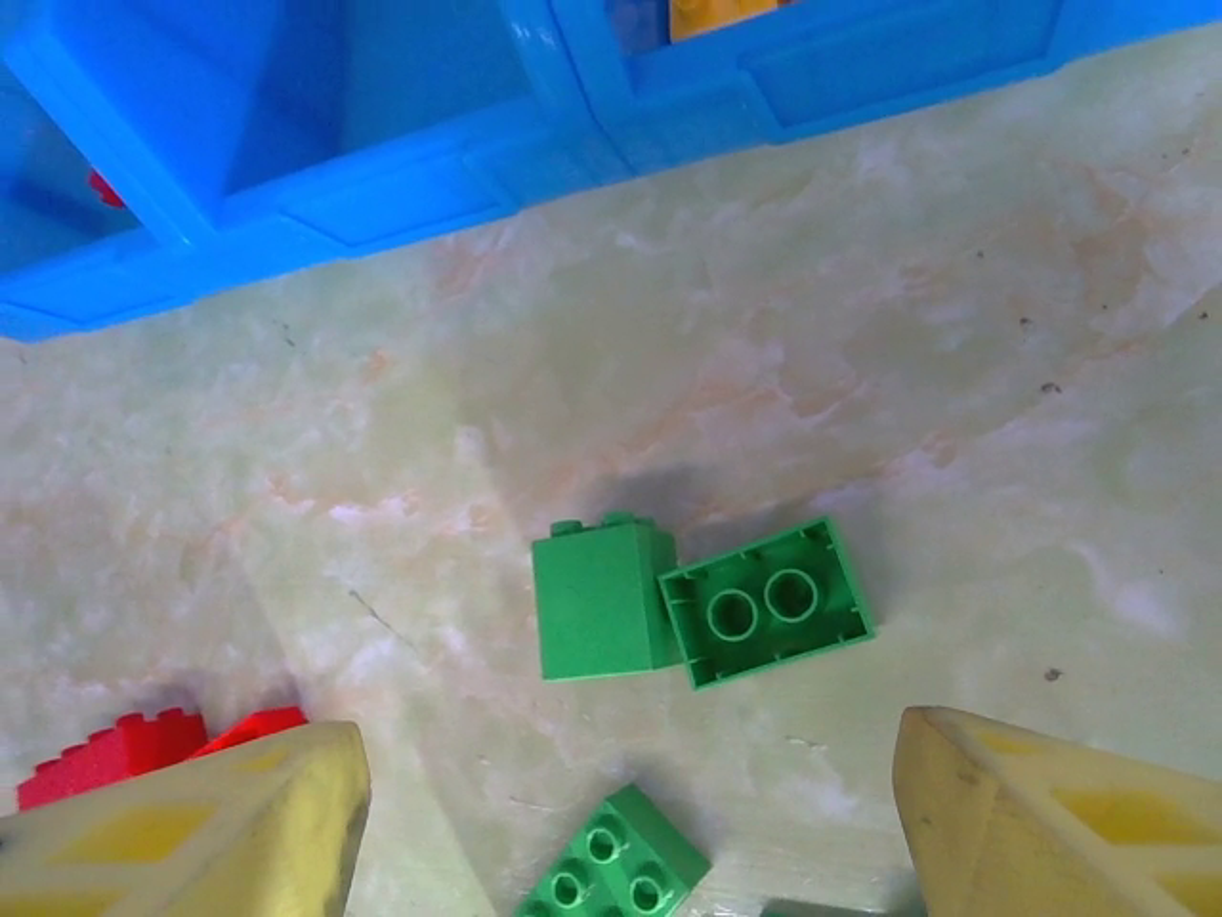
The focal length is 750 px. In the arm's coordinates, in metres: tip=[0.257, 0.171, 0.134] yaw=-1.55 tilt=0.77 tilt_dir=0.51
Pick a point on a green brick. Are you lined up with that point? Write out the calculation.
Green brick: pixel (604, 625)
Spot straight below the gripper: (818, 683)
Offset right in the image: about -0.048 m
Offset up in the image: about 0.017 m
Image right, in the arm's axes = (cos(yaw), sin(yaw)) = (cos(-1.55), sin(-1.55)) = (0.021, -1.000)
Image up, in the arm's axes = (-sin(yaw), cos(yaw)) = (1.000, 0.021)
Move = offset right * image right + offset up * image up = -0.048 * (0.021, -1.000) + 0.017 * (1.000, 0.021) = (0.016, 0.048) m
New position = tip + move = (0.257, 0.171) + (0.016, 0.048) = (0.273, 0.219) m
Length of the move = sqrt(0.016^2 + 0.048^2) = 0.051 m
Lined up (within 0.02 m)? 0.051 >= 0.02, so no
